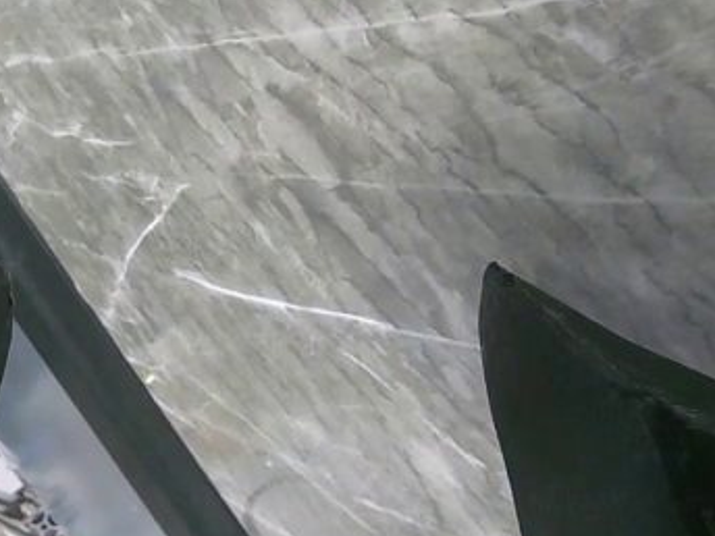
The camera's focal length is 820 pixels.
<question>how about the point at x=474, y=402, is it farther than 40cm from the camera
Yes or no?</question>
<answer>no</answer>
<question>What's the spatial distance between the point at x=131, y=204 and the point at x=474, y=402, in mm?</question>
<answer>Looks like 135mm.</answer>
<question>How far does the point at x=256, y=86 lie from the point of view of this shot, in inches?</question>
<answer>The depth is 7.2in.</answer>
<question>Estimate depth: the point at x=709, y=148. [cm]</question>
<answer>Looks like 12.1cm.</answer>
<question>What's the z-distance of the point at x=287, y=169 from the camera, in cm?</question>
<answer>That's 19.3cm.</answer>
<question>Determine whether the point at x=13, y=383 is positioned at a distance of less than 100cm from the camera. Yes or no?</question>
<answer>yes</answer>
